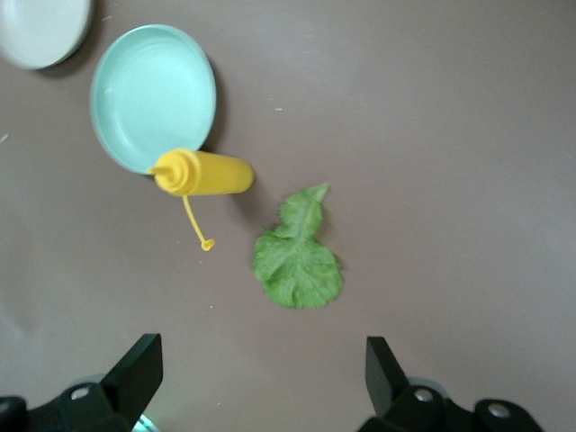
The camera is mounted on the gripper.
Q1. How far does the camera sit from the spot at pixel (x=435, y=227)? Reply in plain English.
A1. The z-distance from the camera to the spot at pixel (x=435, y=227) is 40.8 cm.

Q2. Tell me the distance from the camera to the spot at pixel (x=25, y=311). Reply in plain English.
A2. In this image, the depth of the spot at pixel (x=25, y=311) is roughly 62.5 cm.

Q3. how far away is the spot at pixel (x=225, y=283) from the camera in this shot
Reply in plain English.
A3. The spot at pixel (x=225, y=283) lies at roughly 49.8 cm from the camera.

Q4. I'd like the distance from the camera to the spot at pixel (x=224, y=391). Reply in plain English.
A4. Along the camera's viewing axis, the spot at pixel (x=224, y=391) is 51.8 cm out.

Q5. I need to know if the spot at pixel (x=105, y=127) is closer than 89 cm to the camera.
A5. Yes.

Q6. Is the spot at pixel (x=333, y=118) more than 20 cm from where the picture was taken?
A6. Yes.

